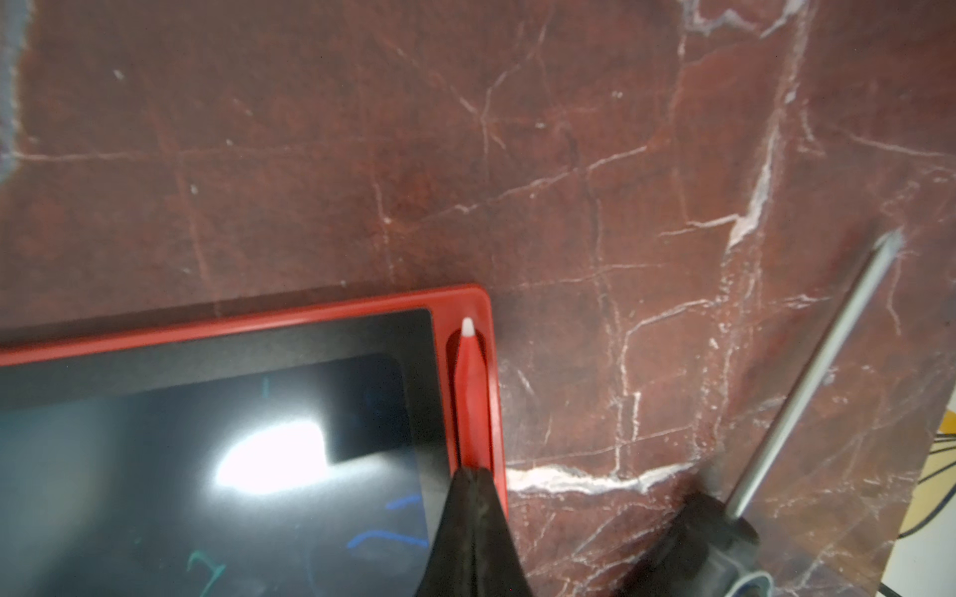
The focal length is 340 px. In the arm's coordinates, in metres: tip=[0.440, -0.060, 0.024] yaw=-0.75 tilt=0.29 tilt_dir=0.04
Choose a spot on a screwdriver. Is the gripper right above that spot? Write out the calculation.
Screwdriver: pixel (702, 562)
Where the gripper would land: (466, 463)
Offset right in the picture ≈ 0.079 m
Offset up in the picture ≈ -0.038 m
Picture right, in the arm's axes = (cos(yaw), sin(yaw)) = (cos(-0.75), sin(-0.75)) = (0.732, -0.682)
Picture up, in the arm's axes = (-sin(yaw), cos(yaw)) = (0.682, 0.732)
Move = offset right × picture right + offset up × picture up = 0.079 × (0.732, -0.682) + (-0.038) × (0.682, 0.732) = (0.032, -0.082) m
Goal = tip + move = (0.440, -0.060) + (0.032, -0.082) = (0.472, -0.142) m
Distance to move = √(0.032² + (-0.082)²) = 0.088 m
Lined up (within 0.02 m)? 0.088 ≥ 0.02, so no
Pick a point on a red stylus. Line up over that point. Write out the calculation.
Red stylus: pixel (473, 407)
Where the gripper would land: (466, 463)
Offset right in the picture ≈ -0.001 m
Offset up in the picture ≈ 0.024 m
Picture right, in the arm's axes = (cos(yaw), sin(yaw)) = (cos(-0.75), sin(-0.75)) = (0.732, -0.682)
Picture up, in the arm's axes = (-sin(yaw), cos(yaw)) = (0.682, 0.732)
Move = offset right × picture right + offset up × picture up = -0.001 × (0.732, -0.682) + 0.024 × (0.682, 0.732) = (0.016, 0.018) m
Goal = tip + move = (0.440, -0.060) + (0.016, 0.018) = (0.456, -0.042) m
Distance to move = √(0.016² + 0.018²) = 0.024 m
Lined up already (within 0.02 m)? 0.024 ≥ 0.02, so no
